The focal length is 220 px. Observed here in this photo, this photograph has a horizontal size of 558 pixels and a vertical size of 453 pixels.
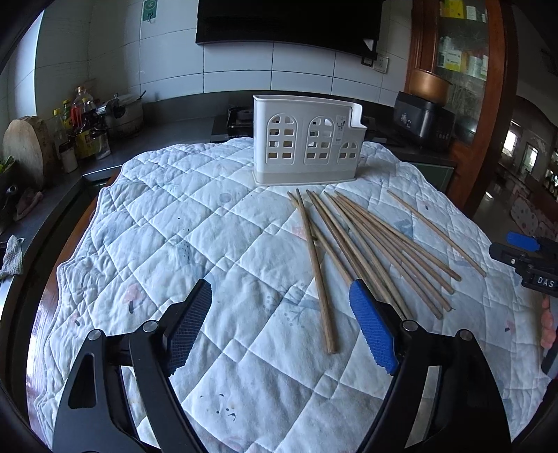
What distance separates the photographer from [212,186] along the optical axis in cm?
33.9

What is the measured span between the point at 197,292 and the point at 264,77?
1071mm

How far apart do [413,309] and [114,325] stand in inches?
11.85

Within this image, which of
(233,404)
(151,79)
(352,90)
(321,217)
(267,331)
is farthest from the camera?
(352,90)

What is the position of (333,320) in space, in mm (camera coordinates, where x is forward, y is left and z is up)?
(176, -47, -85)

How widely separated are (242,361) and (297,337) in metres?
0.050

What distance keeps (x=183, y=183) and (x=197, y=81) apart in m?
0.784

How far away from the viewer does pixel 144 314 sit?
16.0cm

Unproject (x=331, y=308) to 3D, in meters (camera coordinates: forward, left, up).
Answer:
(0.186, -0.046, -0.077)

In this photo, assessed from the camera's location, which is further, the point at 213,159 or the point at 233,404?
the point at 213,159

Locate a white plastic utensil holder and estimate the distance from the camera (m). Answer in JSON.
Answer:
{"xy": [306, 139], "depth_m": 0.310}

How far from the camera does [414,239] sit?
0.272 m

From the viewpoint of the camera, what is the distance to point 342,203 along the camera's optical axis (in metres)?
0.322

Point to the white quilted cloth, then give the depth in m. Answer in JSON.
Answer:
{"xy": [174, 244], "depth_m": 0.235}

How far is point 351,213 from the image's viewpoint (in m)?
0.306

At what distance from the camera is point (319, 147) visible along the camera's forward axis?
1.063 feet

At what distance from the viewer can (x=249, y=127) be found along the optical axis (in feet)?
2.316

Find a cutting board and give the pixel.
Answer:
[24, 150]

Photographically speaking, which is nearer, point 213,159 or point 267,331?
point 267,331

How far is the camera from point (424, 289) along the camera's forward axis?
0.202 m
